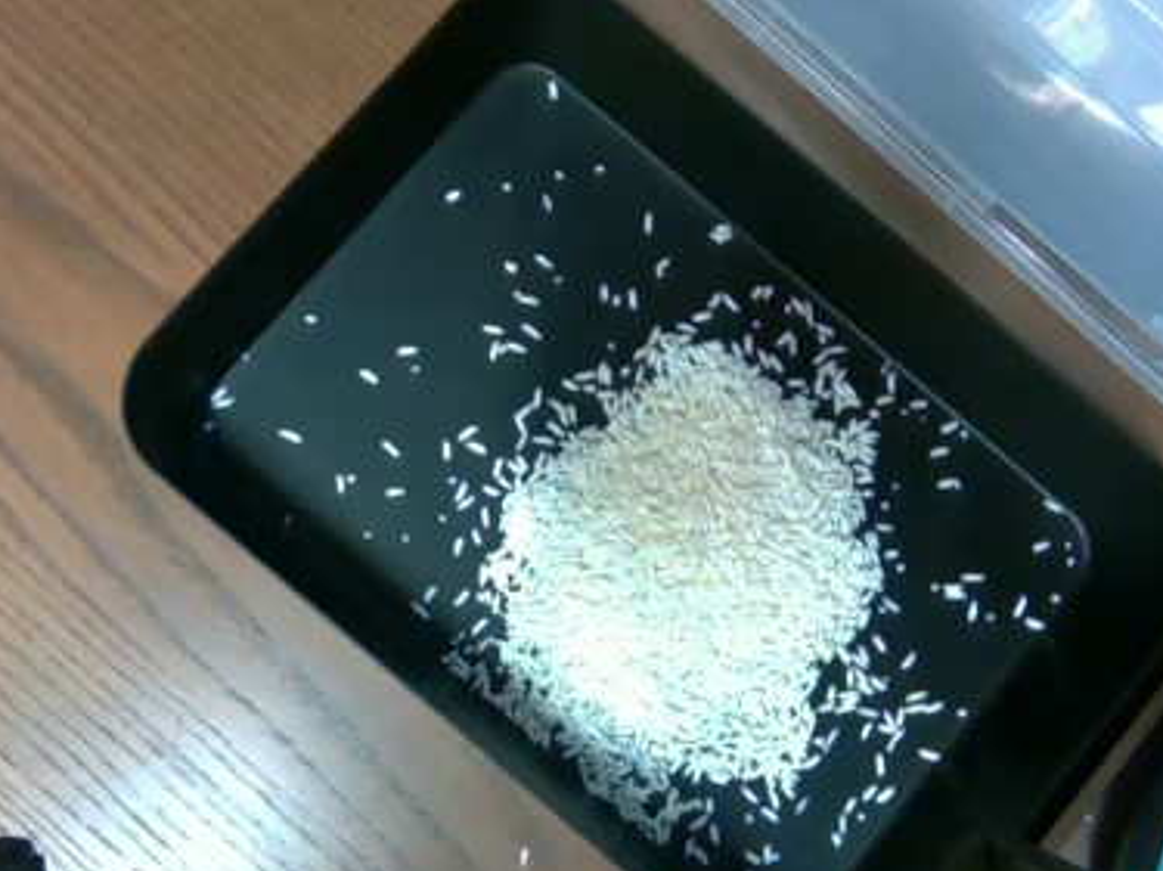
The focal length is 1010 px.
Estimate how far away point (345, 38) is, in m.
0.319
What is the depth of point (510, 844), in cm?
30.7
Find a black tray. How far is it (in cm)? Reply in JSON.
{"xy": [364, 271], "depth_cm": 31.4}
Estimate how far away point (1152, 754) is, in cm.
31.8
